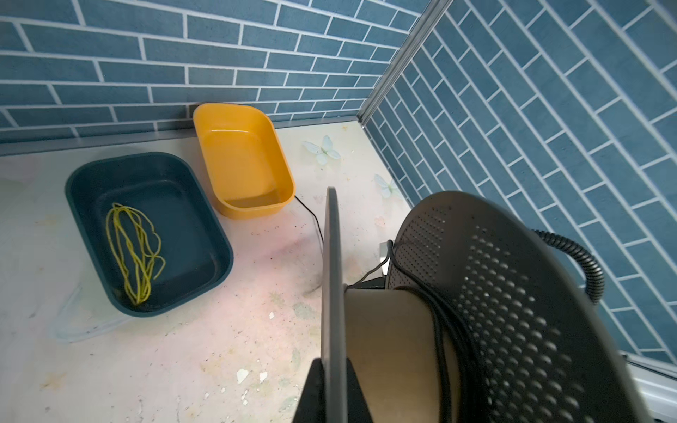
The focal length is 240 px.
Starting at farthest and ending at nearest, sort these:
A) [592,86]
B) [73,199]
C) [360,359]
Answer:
[592,86], [73,199], [360,359]

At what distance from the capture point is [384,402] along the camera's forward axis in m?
0.094

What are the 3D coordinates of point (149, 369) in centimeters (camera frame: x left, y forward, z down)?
(26.5, 34.8, 18.9)

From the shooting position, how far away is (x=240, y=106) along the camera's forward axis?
52.8cm

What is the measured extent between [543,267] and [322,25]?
0.602 meters

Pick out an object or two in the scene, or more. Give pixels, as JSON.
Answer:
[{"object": "cables", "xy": [439, 330]}, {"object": "dark teal bin", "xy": [183, 293]}]

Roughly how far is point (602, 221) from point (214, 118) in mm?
860

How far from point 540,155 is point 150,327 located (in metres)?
0.842

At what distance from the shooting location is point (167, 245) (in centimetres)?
41.7

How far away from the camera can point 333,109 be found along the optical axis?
769 millimetres

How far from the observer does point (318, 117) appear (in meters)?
0.768

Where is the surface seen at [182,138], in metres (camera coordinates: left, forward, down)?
(0.324, 0.522, -0.192)

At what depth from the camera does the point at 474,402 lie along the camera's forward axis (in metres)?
0.092

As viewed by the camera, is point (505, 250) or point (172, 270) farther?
point (172, 270)

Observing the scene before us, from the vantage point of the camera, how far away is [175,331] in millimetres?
379

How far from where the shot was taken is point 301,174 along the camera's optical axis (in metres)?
0.619

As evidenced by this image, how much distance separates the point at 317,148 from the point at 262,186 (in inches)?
8.74
